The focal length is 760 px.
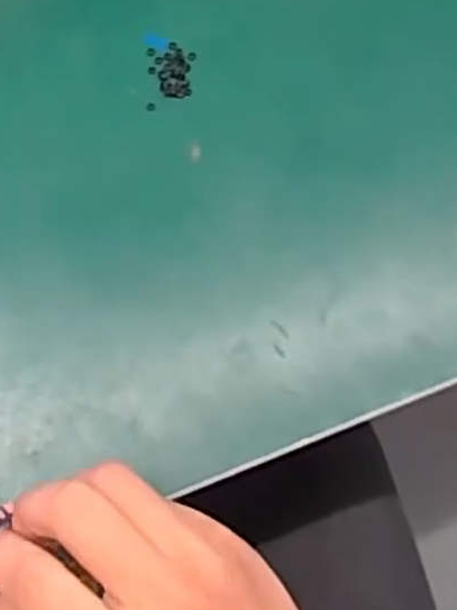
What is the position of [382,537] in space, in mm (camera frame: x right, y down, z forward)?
(100, 152, 603)

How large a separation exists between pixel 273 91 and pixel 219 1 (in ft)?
0.222

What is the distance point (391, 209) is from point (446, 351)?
0.252 ft

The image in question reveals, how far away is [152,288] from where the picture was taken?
15.23 inches

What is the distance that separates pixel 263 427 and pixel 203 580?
102mm

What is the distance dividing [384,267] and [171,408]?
129 millimetres

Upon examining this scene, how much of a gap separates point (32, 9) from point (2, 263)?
156 millimetres

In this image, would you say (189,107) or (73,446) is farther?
(189,107)

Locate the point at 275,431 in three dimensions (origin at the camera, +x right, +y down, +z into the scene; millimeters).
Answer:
(19, 54, 376)

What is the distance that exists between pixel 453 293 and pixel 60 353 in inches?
7.58

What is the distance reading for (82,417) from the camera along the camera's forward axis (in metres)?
0.368

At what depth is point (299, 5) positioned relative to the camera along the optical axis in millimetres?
443

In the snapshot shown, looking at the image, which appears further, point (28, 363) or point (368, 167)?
point (368, 167)

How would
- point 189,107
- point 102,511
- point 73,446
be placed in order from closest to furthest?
point 102,511
point 73,446
point 189,107

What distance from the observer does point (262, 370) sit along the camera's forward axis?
0.384 meters

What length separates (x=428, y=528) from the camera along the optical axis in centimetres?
102.4

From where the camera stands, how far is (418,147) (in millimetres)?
429

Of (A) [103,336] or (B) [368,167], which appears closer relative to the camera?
(A) [103,336]

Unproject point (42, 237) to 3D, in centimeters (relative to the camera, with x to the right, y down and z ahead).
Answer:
(-9.5, -3.3, 38.5)

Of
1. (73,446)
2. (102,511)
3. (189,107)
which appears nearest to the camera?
(102,511)

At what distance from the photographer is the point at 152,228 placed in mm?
394

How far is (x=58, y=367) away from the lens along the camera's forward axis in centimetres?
37.2

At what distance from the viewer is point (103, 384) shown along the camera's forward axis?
37.2 centimetres
